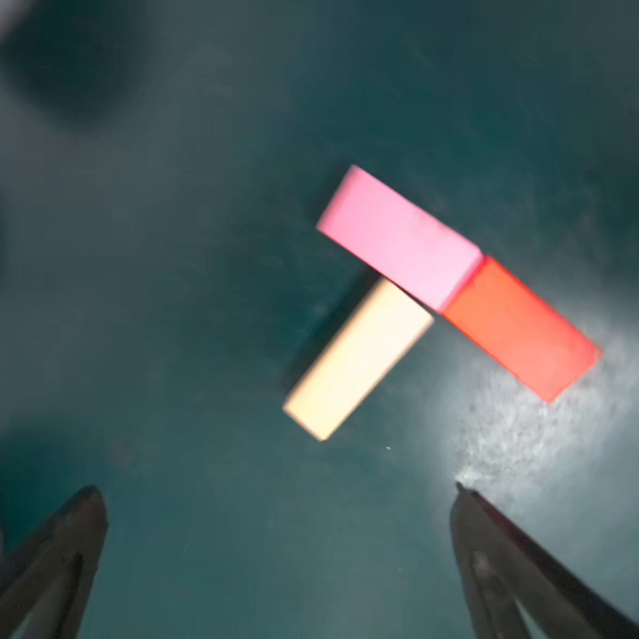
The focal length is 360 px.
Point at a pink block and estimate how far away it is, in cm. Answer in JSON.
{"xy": [426, 258], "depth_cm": 14.4}
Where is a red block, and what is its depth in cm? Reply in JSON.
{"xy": [497, 311], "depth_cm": 14.4}
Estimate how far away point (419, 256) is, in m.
0.14
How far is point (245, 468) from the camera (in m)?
0.19
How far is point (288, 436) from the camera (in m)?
0.19
